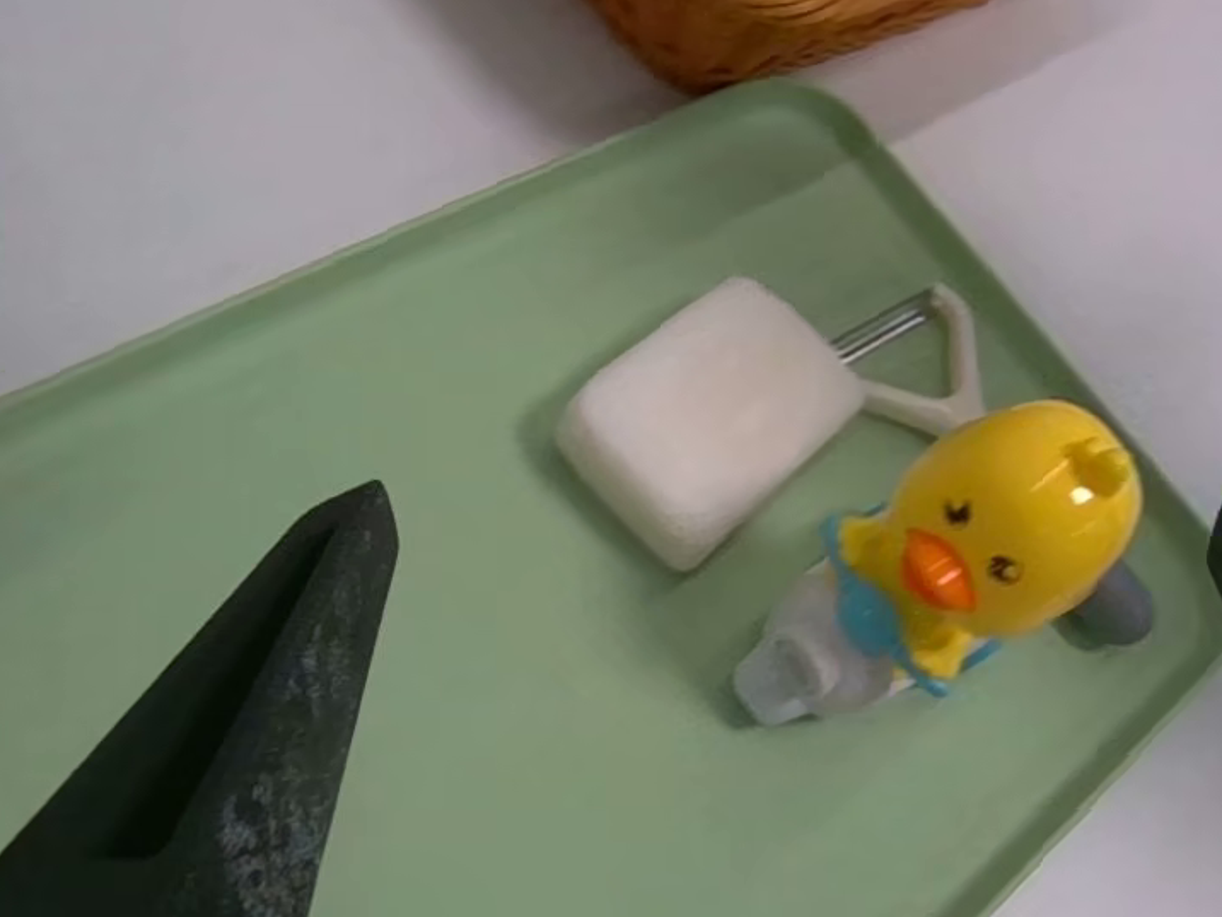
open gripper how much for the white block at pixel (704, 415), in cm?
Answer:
5.9 cm or so.
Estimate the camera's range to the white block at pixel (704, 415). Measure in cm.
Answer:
Close to 32.3 cm.
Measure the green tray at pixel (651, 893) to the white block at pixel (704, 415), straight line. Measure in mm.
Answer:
135 mm or so.
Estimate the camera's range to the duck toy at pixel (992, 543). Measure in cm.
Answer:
The duck toy at pixel (992, 543) sits about 24.5 cm away.
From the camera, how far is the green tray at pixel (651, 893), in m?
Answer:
The camera is 0.294 m from the green tray at pixel (651, 893).
